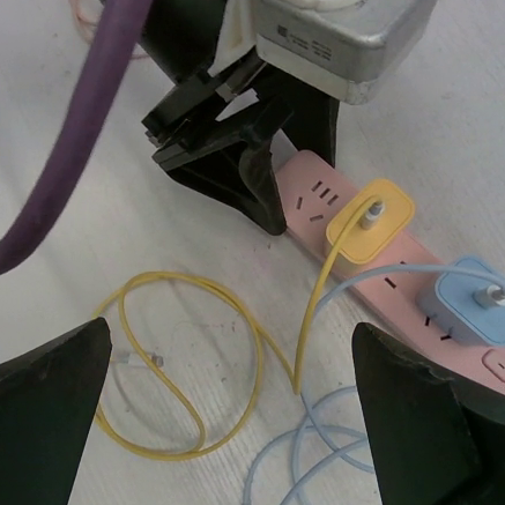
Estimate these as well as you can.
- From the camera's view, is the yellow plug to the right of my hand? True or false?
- true
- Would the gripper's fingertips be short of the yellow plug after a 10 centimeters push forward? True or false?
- false
